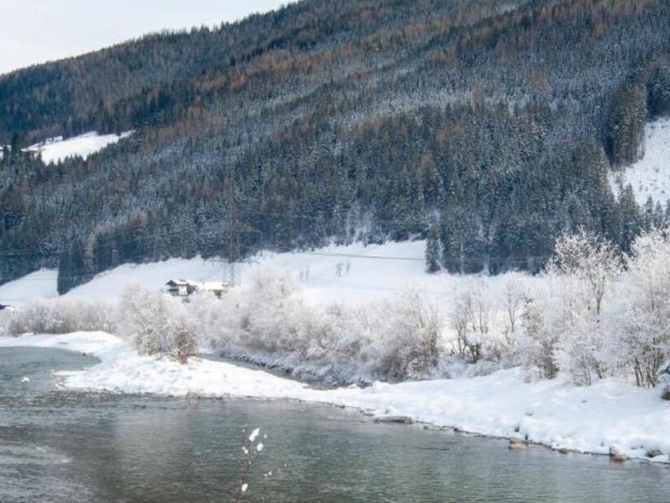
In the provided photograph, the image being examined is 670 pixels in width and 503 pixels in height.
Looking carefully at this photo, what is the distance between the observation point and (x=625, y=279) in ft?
153

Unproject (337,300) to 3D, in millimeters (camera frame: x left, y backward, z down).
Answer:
(-411, -76426, 4999)

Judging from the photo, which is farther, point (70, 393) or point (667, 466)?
point (70, 393)

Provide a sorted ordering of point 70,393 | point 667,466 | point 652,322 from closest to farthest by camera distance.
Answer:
point 667,466, point 652,322, point 70,393

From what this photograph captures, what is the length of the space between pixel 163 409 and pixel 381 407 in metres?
12.3

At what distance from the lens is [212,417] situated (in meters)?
42.4

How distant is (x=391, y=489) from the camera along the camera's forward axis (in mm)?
24975

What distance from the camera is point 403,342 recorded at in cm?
6084

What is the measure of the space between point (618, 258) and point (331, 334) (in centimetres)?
2568

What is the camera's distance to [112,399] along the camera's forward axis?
50.0 metres

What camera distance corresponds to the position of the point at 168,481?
1025 inches

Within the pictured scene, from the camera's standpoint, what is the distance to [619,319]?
42958mm

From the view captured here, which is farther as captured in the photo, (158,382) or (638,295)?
(158,382)

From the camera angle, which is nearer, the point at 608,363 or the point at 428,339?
the point at 608,363

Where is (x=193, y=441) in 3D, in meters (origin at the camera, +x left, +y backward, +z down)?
(5.97, -34.25, 8.25)

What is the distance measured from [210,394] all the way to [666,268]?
2933 centimetres

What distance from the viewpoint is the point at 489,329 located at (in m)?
61.0

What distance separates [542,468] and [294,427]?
1367 centimetres

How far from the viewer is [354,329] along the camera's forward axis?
66747 mm

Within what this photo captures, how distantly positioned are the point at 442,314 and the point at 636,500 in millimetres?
43705

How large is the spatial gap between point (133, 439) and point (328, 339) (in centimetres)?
3671

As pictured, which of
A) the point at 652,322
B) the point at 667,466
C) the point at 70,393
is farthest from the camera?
the point at 70,393

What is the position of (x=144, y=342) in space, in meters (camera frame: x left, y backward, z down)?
(17.33, -74.72, 8.69)
